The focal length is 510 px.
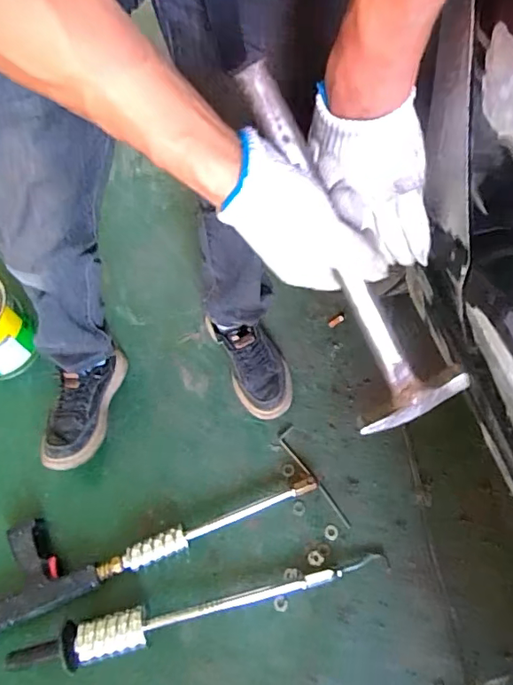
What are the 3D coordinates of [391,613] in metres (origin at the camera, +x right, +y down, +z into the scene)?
(0.220, 0.443, 0.813)

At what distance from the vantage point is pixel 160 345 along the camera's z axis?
42.20 inches

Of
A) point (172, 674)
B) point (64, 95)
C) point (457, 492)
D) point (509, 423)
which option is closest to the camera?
point (64, 95)

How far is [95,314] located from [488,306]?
2.068 feet

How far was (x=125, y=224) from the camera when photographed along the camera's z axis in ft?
3.93

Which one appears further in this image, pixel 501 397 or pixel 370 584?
pixel 370 584

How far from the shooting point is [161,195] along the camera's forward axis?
1.22m

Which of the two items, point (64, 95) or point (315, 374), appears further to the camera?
point (315, 374)

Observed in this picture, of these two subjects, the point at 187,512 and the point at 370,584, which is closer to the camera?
the point at 370,584

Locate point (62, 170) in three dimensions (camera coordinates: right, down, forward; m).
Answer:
(-0.203, -0.179, 0.549)

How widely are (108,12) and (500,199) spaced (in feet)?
0.92

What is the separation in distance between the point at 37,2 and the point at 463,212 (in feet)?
1.05

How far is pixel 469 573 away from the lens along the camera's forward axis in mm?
840

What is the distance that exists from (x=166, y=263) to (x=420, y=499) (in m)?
0.72

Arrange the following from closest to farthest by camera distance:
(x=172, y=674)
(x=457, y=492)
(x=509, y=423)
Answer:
1. (x=509, y=423)
2. (x=172, y=674)
3. (x=457, y=492)

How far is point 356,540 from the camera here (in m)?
0.87

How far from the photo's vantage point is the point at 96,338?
843 mm

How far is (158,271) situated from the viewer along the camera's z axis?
3.782 ft

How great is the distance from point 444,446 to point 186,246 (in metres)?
0.69

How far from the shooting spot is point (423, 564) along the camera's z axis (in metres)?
0.83

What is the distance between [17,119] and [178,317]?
0.63 metres

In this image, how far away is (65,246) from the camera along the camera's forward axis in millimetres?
633

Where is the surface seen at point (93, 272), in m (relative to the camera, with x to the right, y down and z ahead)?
(-0.248, -0.105, 0.791)
